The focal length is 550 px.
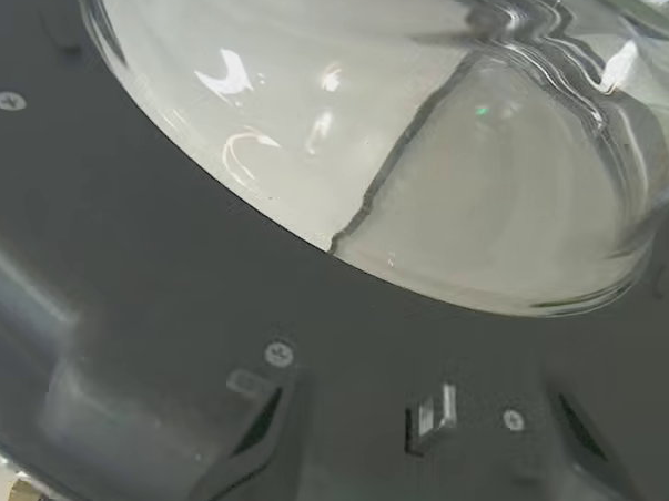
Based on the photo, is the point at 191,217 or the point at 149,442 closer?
the point at 149,442

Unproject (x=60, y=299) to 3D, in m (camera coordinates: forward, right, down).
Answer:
(0.116, -0.055, 0.010)

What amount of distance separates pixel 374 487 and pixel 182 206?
81 millimetres

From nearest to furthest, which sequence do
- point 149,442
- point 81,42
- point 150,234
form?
point 149,442
point 150,234
point 81,42

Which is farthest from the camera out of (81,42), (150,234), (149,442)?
(81,42)

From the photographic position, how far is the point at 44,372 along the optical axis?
11.3 cm

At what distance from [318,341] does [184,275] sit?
0.112 ft

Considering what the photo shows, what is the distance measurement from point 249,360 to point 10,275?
5.0 centimetres

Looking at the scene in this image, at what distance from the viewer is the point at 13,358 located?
114 mm

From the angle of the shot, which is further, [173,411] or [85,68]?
[85,68]

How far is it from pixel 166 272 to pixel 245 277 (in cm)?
1.8

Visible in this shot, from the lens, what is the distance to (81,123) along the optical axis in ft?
0.467

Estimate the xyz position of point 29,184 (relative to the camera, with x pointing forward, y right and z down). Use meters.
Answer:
(0.129, -0.066, -0.014)

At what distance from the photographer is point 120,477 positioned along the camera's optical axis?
0.106m

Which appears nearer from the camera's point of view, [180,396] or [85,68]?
[180,396]

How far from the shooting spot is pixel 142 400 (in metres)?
0.108

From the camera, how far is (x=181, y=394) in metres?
0.111

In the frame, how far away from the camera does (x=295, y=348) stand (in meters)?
0.127

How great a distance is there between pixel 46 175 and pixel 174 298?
41 mm

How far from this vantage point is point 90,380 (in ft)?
0.357

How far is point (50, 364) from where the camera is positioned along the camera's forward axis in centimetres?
11.3

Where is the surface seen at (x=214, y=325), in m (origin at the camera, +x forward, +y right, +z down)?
(0.124, -0.026, 0.017)
